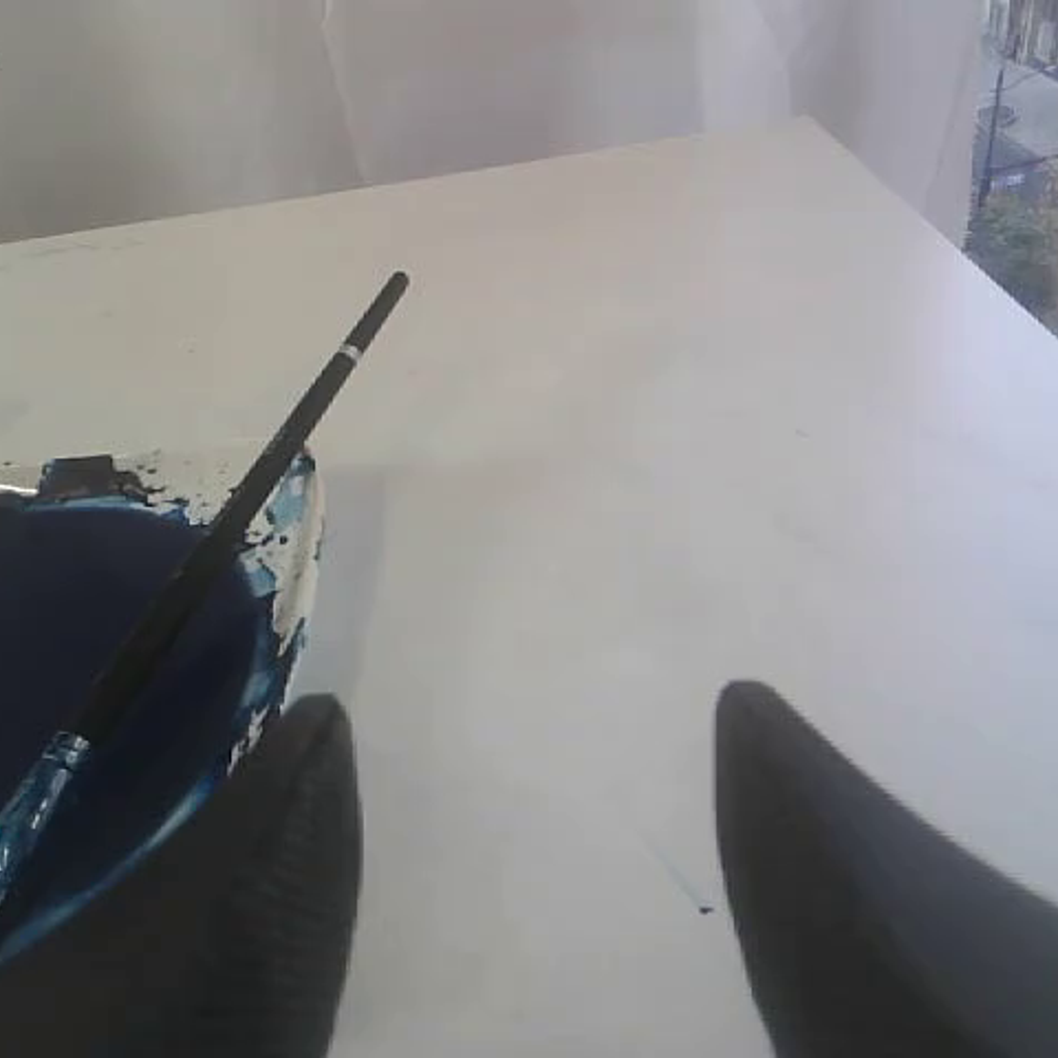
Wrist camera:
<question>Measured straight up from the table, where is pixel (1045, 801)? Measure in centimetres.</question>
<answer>0.0 centimeters</answer>
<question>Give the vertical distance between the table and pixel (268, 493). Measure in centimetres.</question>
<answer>1.5 centimeters</answer>
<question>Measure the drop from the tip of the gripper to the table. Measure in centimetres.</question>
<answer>15.0 centimeters</answer>
